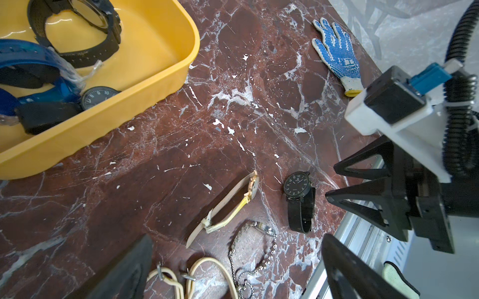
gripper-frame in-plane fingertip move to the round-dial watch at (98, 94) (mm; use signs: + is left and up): +155, +55
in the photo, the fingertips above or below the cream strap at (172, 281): above
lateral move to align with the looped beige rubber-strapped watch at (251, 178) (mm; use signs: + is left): -17
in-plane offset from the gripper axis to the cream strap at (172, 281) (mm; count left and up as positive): +63, -89
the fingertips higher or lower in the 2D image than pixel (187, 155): lower
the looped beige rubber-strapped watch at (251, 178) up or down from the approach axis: down
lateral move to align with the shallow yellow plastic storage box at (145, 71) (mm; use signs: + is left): +124
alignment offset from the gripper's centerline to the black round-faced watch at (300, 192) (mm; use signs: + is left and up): -84, -64
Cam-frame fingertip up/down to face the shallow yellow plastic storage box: up
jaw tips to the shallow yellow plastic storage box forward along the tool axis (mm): 181
